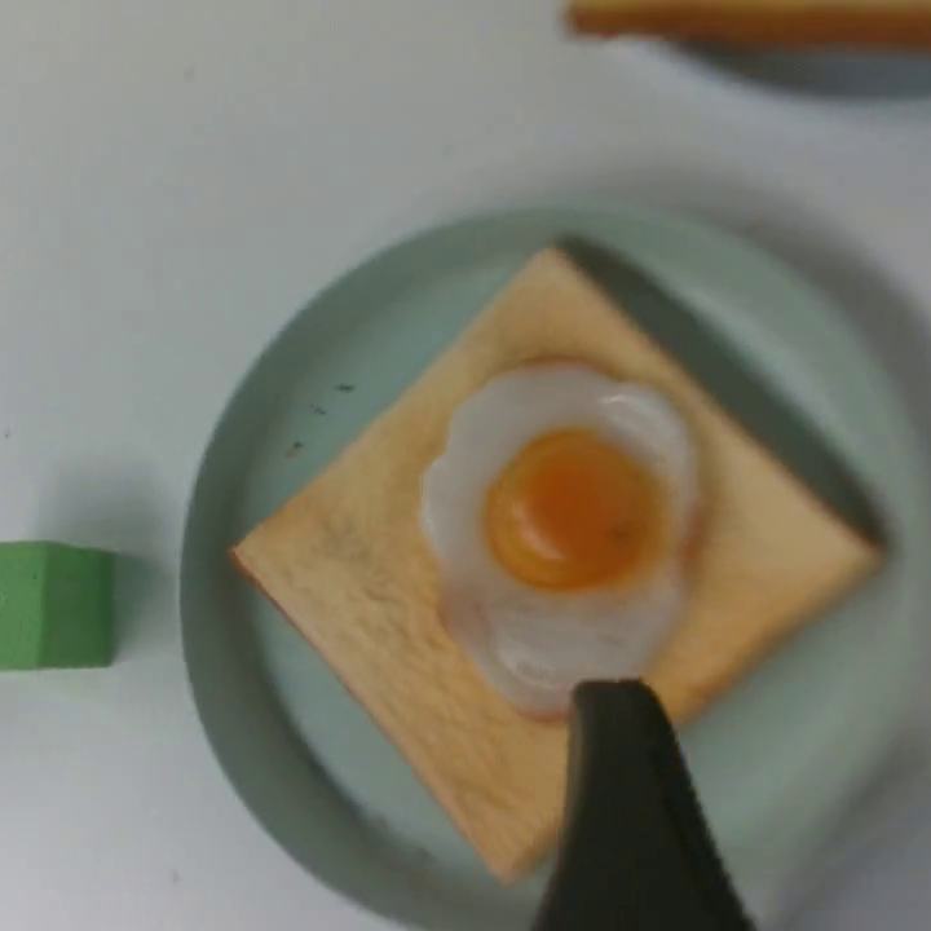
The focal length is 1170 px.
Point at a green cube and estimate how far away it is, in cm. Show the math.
Location: (23, 590)
Edge pixels: (25, 542), (25, 669)
Apparent size = 669 - 542 = 127 px
True size ≈ 3.4 cm
Distance from the camera = focal length × true size / apparent size = 1170 × 3.4 / 127 = 31.3 cm
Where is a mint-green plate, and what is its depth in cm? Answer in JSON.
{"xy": [789, 745], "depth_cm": 27.9}
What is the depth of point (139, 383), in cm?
35.2
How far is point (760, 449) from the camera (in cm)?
26.7
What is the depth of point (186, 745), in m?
0.336
